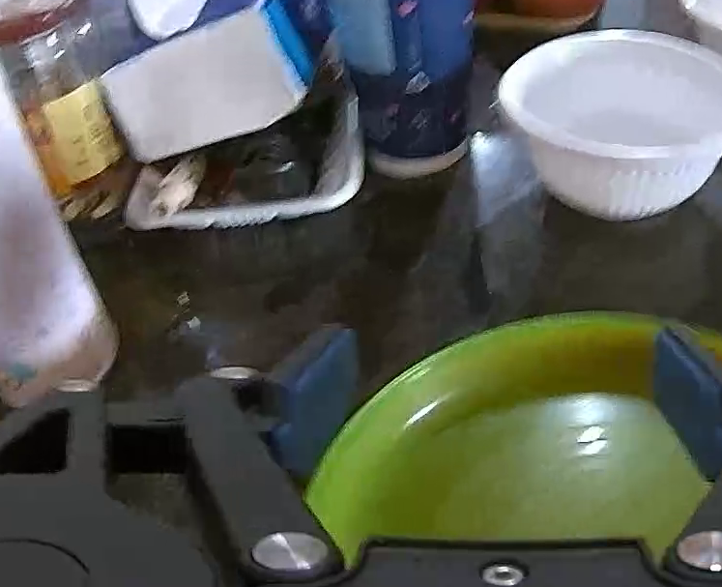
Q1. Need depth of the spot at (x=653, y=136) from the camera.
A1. approximately 38.3 cm

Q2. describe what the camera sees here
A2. A gripper with blue finger pads is over a green dish on a dark, shiny counter, with a white bowl, a blue patterned cup, a jar, a white tray and other clutter behind it.

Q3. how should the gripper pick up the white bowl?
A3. Pinch the rim gently.

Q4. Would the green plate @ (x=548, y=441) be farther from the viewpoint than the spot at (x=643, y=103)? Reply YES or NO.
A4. NO

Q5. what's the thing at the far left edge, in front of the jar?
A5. It's a pale, whitish container or bottle, only partly in view.

